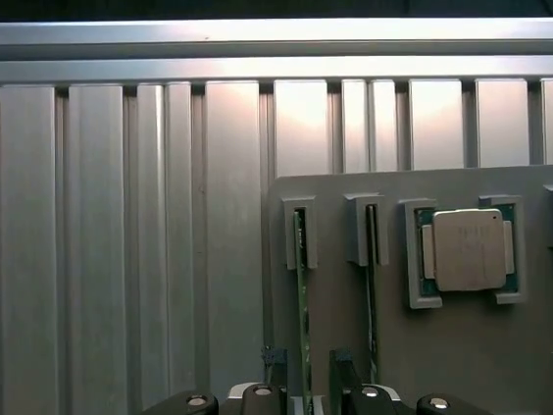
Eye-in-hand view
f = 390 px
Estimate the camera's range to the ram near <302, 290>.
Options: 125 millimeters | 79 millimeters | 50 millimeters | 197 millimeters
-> 197 millimeters
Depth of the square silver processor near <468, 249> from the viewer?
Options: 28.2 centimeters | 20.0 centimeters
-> 20.0 centimeters
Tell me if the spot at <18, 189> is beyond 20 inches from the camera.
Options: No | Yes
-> No
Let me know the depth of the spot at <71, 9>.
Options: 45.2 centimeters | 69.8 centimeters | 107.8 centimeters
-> 107.8 centimeters
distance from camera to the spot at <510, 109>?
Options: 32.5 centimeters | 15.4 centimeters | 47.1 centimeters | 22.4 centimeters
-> 22.4 centimeters
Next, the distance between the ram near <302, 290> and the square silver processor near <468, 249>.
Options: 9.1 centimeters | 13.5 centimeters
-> 9.1 centimeters
